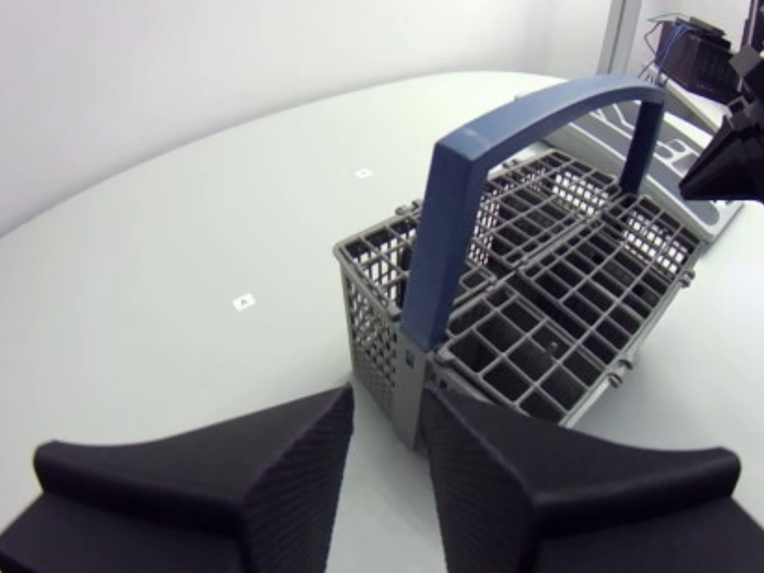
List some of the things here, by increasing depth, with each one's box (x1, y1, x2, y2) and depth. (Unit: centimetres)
- gray dishwasher cutlery basket: [336, 76, 736, 447], 23.9 cm
- black electronic device: [656, 19, 738, 102], 90.1 cm

